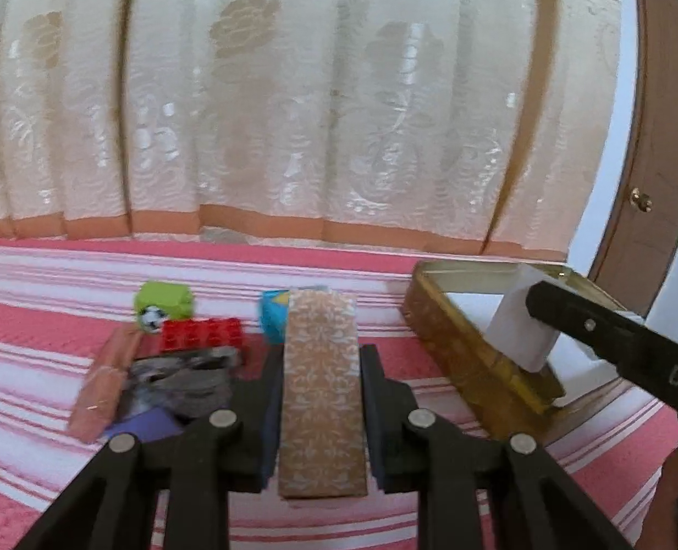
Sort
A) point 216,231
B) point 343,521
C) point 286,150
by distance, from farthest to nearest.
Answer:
1. point 216,231
2. point 286,150
3. point 343,521

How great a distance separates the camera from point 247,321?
10.81 inches

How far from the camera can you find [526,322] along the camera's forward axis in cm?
15.1

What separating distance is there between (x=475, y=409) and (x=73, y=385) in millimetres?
284

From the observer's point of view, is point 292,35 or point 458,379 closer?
point 458,379

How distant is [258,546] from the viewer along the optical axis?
4.62 inches

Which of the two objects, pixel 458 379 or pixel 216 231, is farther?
pixel 216 231

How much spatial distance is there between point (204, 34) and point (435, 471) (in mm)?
435

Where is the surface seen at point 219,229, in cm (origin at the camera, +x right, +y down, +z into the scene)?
(-15.4, -5.8, 41.1)

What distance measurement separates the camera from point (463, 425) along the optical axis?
210 mm

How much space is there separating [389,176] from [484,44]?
24.1cm

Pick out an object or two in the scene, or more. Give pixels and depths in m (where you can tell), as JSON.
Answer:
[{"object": "long tan patterned box", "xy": [321, 389], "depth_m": 0.101}, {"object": "curtain", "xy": [277, 87], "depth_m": 0.318}, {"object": "tin", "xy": [442, 329], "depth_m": 0.262}, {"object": "green toy box", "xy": [162, 304], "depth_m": 0.221}, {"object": "pink striped cloth", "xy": [3, 290]}]

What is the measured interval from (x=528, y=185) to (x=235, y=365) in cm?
48.6

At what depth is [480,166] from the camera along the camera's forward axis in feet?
1.438

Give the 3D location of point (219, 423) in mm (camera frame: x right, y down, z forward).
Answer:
(-30, 38, 75)

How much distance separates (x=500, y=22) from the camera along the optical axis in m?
0.324

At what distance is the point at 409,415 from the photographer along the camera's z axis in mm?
80

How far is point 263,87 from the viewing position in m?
0.319
